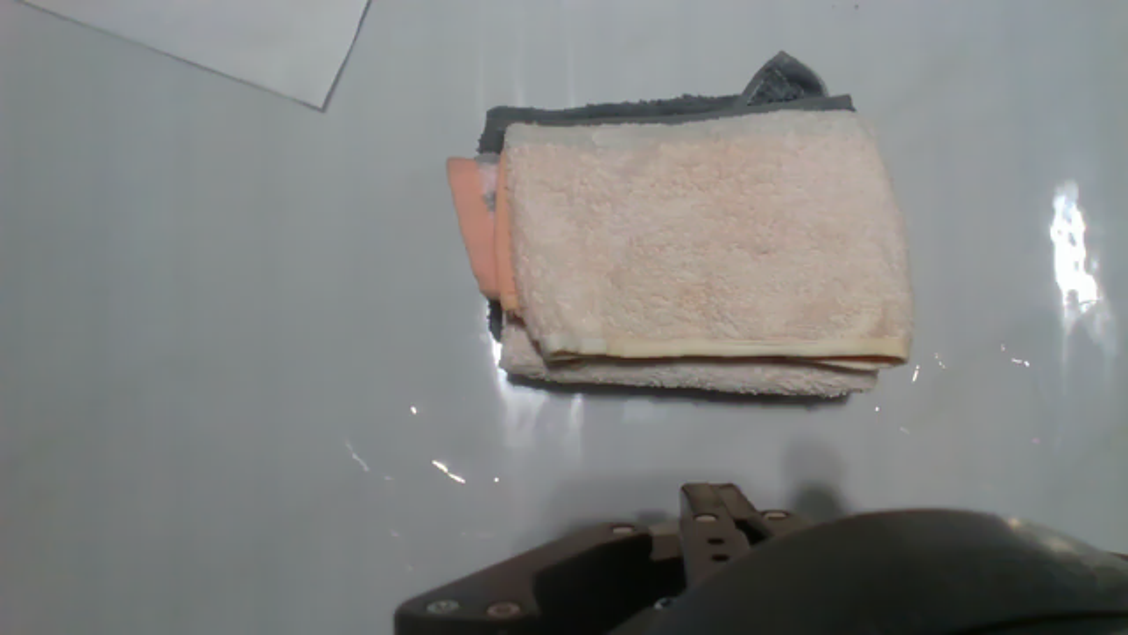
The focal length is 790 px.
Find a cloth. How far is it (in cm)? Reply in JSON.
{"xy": [707, 230], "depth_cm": 31.7}
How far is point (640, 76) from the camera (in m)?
0.414
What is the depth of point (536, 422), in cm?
40.0
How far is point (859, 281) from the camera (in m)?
0.310
